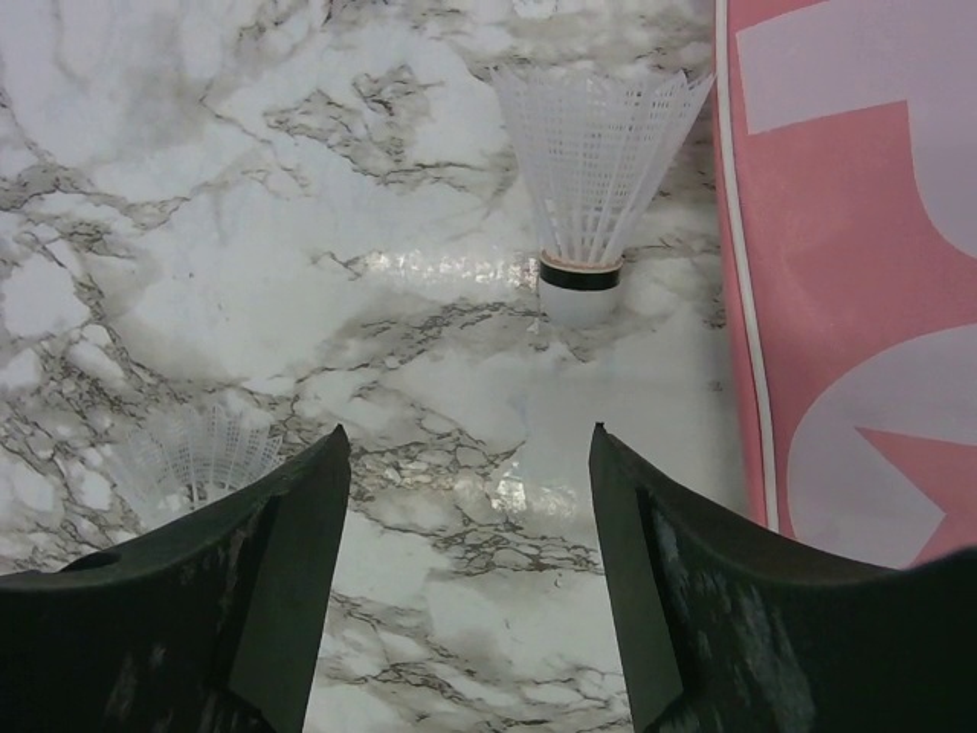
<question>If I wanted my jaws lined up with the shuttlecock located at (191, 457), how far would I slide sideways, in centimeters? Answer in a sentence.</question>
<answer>For the fingers to line up with the shuttlecock located at (191, 457), the hand should shift 13.3 centimeters to the left.</answer>
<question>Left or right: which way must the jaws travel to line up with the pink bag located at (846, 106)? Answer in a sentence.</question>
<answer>The pink bag located at (846, 106) lies to the gripper's right.</answer>
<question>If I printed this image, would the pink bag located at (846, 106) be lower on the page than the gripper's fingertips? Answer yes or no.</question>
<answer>No.</answer>
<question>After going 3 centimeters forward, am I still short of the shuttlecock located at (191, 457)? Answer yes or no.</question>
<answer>yes</answer>
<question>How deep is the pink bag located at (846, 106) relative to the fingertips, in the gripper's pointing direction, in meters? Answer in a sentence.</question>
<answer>The remaining forward travel before the fingers are even with the pink bag located at (846, 106) is 0.069 meters.</answer>
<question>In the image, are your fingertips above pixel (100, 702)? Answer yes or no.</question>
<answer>Yes.</answer>
